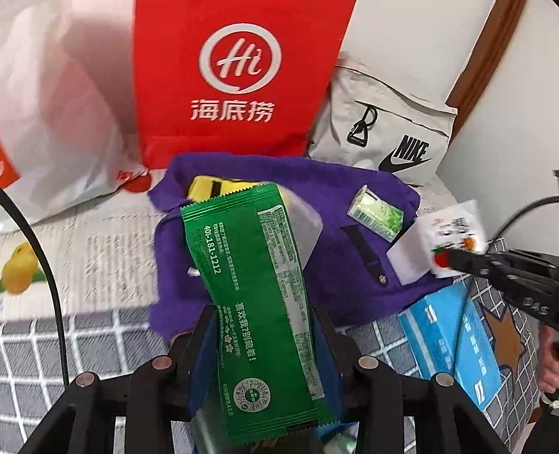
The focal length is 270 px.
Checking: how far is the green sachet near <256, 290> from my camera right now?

11.3 cm.

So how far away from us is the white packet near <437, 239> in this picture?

21.6 cm.

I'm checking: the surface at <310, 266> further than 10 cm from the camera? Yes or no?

Yes.

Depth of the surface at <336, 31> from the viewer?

23.1 cm.

